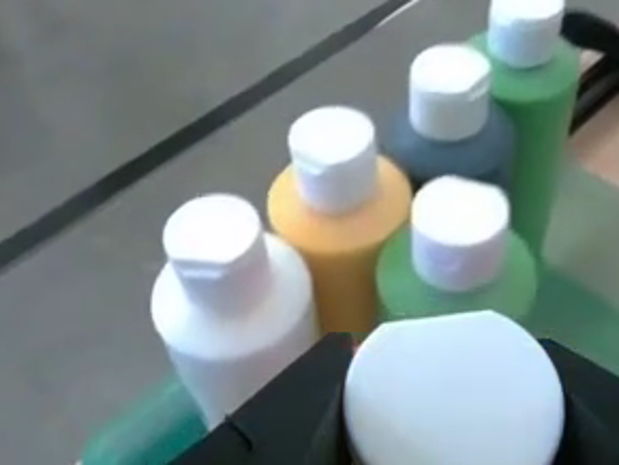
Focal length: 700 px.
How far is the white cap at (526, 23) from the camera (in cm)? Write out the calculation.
Physical size: about 2.8 cm
Endpoints: (488, 17), (560, 29)
Apparent size = sqrt((560 - 488)^2 + (29 - 17)^2) = 73 px
Distance = focal length * physical size / apparent size = 700 * 2.8 / 73 = 26.8 cm
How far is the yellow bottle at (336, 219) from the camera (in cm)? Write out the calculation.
Physical size: about 4.5 cm
Endpoints: (269, 200), (392, 235)
Apparent size = sqrt((392 - 269)^2 + (235 - 200)^2) = 128 px
Distance = focal length * physical size / apparent size = 700 * 4.5 / 128 = 24.6 cm
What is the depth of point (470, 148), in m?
0.250
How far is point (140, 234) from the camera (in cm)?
158.3
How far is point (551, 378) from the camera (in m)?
0.089
